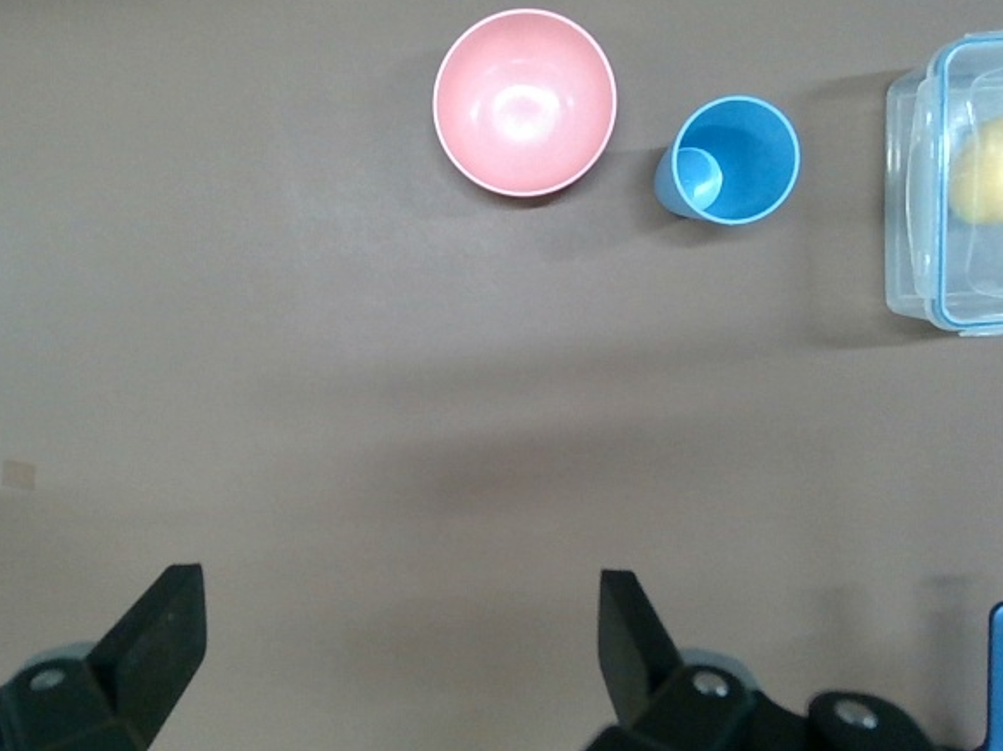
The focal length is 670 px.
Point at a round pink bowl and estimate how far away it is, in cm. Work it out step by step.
Position in the image: (526, 92)
Opposite edges: (524, 9), (524, 196)
Span in pixels = 196 - 9 = 187 px
Physical span ~ 13.6 cm
Distance from the camera = focal length * physical span / span in pixels = 670 * 13.6 / 187 = 48.7 cm
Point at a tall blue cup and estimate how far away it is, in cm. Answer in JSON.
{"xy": [727, 170], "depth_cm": 52.8}
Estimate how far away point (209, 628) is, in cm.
60.3
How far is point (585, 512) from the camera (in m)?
0.576
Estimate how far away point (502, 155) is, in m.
0.536
